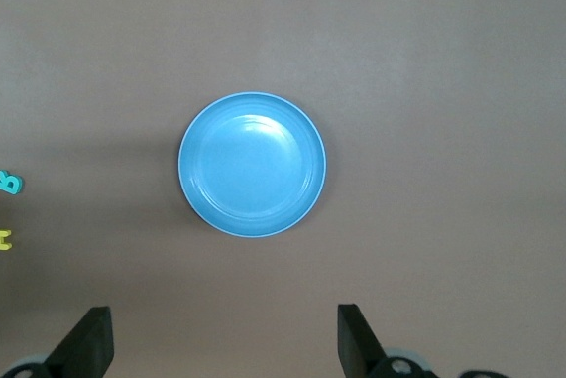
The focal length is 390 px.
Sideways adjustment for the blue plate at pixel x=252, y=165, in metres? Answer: 0.016 to the right
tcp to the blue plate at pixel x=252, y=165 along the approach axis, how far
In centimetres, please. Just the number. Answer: 37.2
